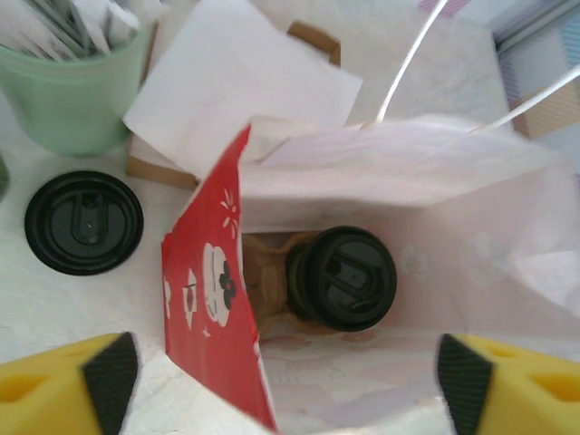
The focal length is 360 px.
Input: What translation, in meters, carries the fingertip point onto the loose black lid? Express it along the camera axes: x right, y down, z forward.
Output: [-0.179, -0.033, 0.220]
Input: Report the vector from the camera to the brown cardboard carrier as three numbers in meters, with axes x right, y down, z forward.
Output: [-0.017, 0.053, 0.354]
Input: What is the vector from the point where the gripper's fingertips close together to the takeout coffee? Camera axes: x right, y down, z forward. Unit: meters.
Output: [0.046, 0.012, 0.198]
